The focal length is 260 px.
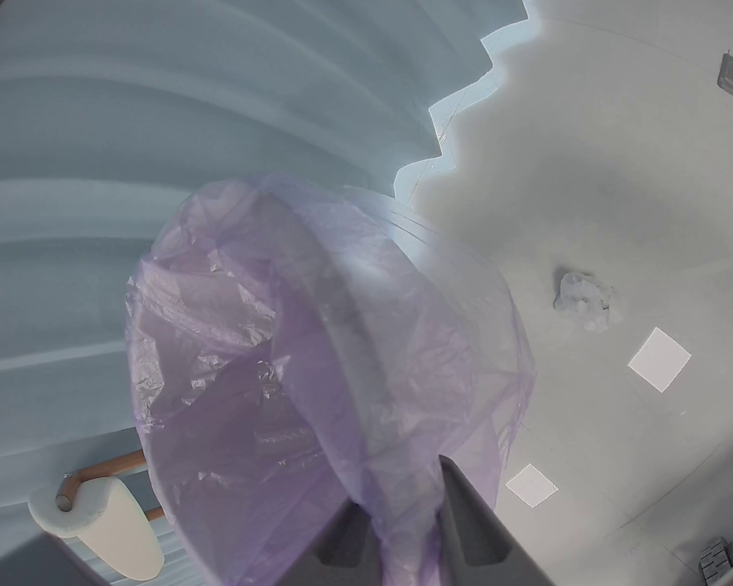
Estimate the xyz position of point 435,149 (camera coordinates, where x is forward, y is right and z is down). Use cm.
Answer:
(51.3, 13.2, -30.5)

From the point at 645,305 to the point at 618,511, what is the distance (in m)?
0.421

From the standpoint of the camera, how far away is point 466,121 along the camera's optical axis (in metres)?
0.508

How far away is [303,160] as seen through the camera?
42.8 cm

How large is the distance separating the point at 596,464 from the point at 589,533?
18.8 cm

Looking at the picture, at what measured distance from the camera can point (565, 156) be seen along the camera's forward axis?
36.8 cm

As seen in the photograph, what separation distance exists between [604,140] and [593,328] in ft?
1.097

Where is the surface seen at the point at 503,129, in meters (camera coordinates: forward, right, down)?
(0.452, 0.259, -0.341)

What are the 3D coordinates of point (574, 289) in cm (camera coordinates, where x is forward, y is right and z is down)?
(31.3, 29.9, -1.4)

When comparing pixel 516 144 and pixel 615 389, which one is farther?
pixel 516 144

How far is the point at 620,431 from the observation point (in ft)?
0.947

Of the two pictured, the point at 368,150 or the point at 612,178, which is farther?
the point at 368,150

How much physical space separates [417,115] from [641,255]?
476mm

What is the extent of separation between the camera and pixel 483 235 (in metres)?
0.490

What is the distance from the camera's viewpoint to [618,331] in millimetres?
311

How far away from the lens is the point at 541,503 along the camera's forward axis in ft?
1.229

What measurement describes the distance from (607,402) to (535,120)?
1.799 feet

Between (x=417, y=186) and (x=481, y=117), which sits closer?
(x=481, y=117)

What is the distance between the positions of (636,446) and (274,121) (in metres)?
0.812

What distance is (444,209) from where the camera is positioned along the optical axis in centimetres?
55.3

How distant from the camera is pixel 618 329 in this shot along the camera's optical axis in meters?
0.311
